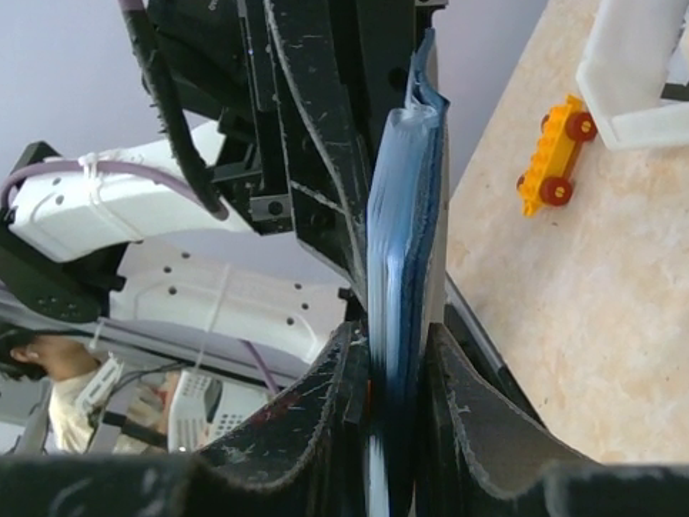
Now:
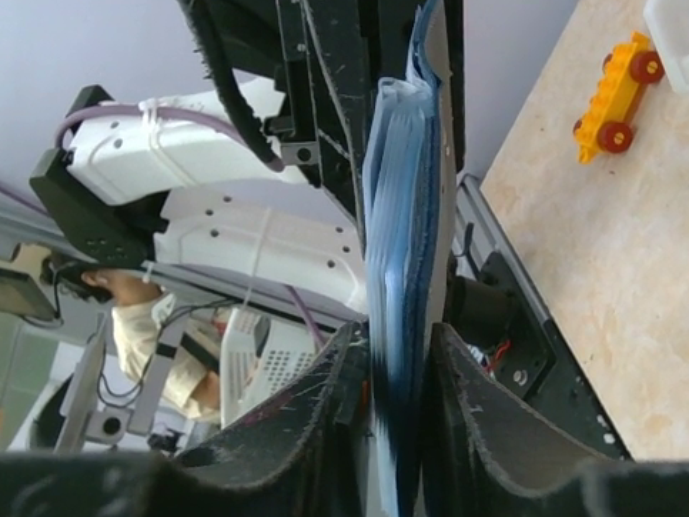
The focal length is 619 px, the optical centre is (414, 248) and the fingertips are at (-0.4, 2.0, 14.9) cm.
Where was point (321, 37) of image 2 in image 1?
[299, 86]
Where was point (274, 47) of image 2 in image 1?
[230, 93]
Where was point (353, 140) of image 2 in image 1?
[344, 186]
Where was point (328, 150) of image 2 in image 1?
[305, 202]
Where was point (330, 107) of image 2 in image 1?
[312, 156]
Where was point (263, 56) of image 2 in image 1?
[211, 99]
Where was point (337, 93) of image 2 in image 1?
[321, 140]
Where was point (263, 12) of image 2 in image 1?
[218, 56]
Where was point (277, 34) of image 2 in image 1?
[244, 82]
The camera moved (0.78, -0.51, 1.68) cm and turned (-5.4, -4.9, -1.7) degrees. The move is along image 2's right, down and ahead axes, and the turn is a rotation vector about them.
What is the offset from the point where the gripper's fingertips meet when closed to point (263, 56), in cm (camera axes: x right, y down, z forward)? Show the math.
Match in image 1: (211, 99)
Lens distortion: too large to triangulate
Estimated depth ≈ 32.2 cm
Right of the camera = (x - centre x) * depth / focal length = (263 - 414) * 32.2 / 619 = -7.9 cm
Down from the camera = (y - centre y) * depth / focal length = (56 - 248) * 32.2 / 619 = -10.0 cm
From the fingertips = (right, down, depth) - fingertips = (-7.9, -10.0, 32.2) - (-0.4, 2.0, 14.9) = (-7.5, -12.0, 17.3) cm
Between the fingers? no
